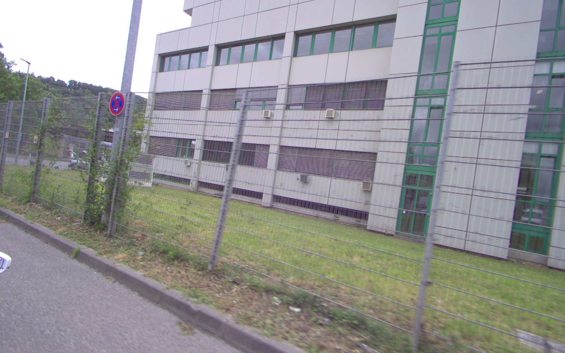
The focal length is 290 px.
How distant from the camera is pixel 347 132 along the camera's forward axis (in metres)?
17.3

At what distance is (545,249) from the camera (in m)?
12.5

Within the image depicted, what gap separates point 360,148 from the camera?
1686cm

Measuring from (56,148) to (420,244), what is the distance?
13.8 meters

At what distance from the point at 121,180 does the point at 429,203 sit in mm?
13695

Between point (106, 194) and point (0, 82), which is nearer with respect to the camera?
point (106, 194)

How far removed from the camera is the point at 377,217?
15.4 m

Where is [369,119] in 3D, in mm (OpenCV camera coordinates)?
(834, -607, 2838)

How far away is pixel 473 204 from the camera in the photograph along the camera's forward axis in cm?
1316

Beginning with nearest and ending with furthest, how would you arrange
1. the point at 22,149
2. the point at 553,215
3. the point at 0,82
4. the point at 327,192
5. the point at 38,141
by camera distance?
the point at 38,141
the point at 22,149
the point at 553,215
the point at 327,192
the point at 0,82

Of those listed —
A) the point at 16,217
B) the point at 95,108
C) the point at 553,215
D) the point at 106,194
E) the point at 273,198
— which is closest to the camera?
the point at 95,108

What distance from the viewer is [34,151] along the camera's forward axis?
7016 mm

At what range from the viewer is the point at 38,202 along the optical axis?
22.4 ft

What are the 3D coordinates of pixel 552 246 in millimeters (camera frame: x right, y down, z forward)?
(11260, 2526, 12175)

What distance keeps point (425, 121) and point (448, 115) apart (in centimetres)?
19

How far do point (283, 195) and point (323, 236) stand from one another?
460 inches

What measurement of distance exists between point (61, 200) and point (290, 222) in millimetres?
6831

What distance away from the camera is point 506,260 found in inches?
513

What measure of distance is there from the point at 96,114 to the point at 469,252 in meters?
15.0

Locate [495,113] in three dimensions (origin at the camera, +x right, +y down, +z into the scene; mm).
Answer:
(1637, -529, 2245)

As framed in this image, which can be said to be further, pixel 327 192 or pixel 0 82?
pixel 0 82

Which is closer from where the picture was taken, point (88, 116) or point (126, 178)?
point (126, 178)

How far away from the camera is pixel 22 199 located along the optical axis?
23.2 ft
